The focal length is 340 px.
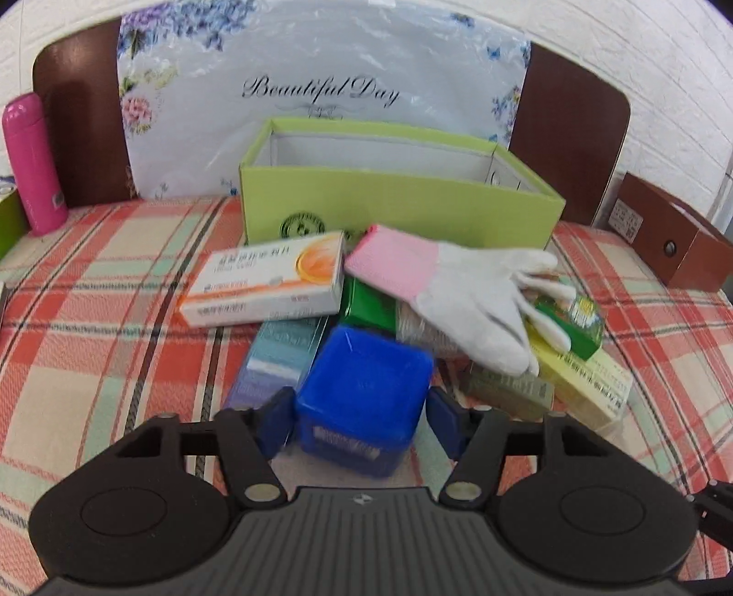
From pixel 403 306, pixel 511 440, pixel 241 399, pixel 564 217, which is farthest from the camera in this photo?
pixel 564 217

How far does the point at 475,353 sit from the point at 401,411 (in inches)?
2.93

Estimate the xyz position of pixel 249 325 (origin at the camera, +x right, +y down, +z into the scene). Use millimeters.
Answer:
(-80, 11, 234)

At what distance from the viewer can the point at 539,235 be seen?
284 millimetres

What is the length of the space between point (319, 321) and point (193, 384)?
92 mm

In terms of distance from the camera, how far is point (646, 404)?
219 mm

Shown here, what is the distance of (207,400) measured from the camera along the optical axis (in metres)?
0.189

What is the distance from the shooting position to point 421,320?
201mm

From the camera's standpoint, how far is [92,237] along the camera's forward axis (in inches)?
11.34

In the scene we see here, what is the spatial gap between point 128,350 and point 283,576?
0.224 m

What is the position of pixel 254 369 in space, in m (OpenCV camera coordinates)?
(-0.061, 0.034, 0.185)

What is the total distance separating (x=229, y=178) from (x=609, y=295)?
1.576 ft

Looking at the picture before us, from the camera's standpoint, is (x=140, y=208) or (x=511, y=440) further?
(x=140, y=208)

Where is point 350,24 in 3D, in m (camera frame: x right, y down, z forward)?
(-0.012, -0.300, 0.263)

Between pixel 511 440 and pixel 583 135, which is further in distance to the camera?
pixel 583 135

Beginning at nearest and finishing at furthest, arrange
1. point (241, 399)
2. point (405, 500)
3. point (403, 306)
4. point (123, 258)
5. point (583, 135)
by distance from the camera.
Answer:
1. point (405, 500)
2. point (241, 399)
3. point (403, 306)
4. point (123, 258)
5. point (583, 135)

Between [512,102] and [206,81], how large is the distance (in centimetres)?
36.1

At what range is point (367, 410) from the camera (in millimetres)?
135

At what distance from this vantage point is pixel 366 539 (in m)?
0.048

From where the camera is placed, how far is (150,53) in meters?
0.240

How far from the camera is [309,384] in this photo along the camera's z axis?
0.456ft

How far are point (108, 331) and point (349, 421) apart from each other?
206mm
